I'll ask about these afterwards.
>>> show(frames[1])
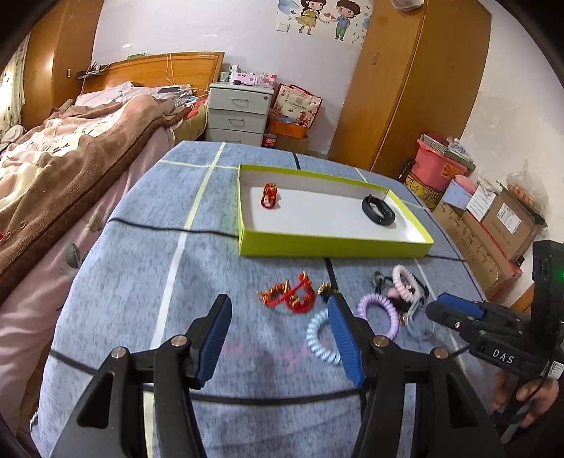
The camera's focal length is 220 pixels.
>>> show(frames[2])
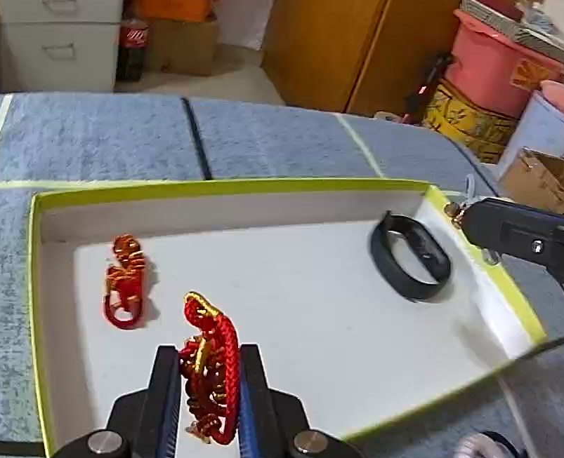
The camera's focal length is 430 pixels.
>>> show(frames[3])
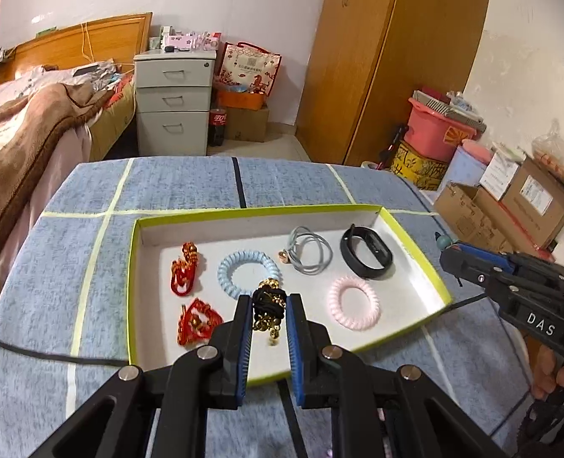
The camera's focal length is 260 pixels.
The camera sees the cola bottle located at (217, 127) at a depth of 55 inches.
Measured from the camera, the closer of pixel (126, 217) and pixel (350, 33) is pixel (126, 217).
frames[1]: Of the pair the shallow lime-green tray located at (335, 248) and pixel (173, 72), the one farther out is pixel (173, 72).
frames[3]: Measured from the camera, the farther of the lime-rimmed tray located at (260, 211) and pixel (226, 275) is the lime-rimmed tray located at (260, 211).
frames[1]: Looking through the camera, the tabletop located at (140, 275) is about 6 inches away.
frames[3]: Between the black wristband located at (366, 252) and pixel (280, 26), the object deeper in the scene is pixel (280, 26).
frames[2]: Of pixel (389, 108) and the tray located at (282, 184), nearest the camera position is the tray located at (282, 184).
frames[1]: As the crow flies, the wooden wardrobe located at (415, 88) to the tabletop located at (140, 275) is 52 inches.
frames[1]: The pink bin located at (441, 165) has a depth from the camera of 33 inches.
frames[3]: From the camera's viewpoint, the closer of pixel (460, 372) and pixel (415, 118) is pixel (460, 372).
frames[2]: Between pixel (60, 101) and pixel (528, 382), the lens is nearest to pixel (528, 382).
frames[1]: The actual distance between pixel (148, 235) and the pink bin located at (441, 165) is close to 49 inches.
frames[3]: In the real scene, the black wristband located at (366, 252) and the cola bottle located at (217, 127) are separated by 53 inches, point to point.
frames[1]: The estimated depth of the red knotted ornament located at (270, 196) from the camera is 11 inches.
